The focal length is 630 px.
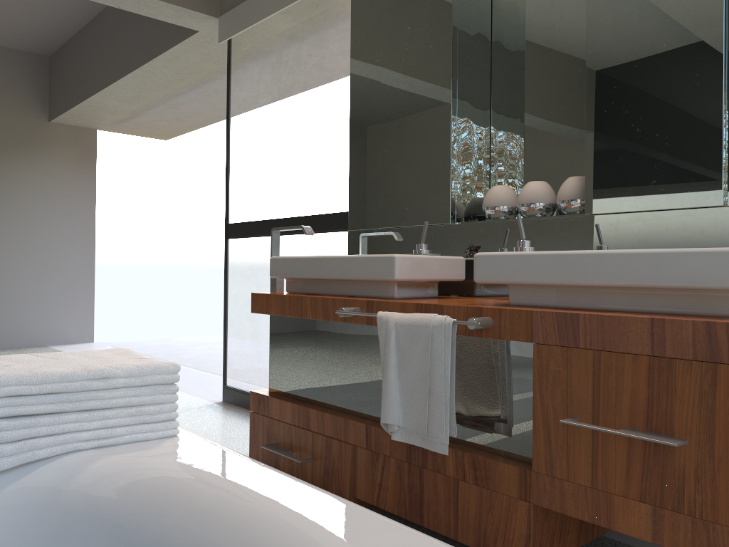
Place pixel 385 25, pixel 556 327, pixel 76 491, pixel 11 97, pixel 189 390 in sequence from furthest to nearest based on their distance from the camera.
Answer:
pixel 11 97, pixel 189 390, pixel 385 25, pixel 556 327, pixel 76 491

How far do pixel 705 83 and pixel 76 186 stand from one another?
6444mm

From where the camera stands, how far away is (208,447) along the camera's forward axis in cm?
104

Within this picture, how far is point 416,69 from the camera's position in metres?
2.52

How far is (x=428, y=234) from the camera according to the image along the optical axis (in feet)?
8.12

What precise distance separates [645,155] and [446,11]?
100 cm

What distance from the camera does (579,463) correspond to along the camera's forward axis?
1472 mm

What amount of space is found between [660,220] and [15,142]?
6.40 m

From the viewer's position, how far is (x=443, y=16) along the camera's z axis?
2407 millimetres

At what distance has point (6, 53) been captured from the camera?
630 centimetres

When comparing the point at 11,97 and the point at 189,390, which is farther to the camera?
the point at 11,97

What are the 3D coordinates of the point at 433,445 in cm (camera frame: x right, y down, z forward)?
(19, 48, 169)

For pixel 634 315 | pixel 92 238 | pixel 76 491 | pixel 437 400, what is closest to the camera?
pixel 76 491

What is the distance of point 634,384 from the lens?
4.52 ft

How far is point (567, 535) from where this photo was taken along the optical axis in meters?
1.67

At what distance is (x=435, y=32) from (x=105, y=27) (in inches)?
155

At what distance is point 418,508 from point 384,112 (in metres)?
1.58

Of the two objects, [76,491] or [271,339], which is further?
[271,339]

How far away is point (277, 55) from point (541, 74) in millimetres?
7305

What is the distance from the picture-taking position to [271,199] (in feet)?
19.6

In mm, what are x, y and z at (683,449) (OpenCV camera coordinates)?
(656, 375, 1297)

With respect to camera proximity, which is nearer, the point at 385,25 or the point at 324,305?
the point at 324,305

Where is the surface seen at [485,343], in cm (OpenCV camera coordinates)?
(33, 21, 174)
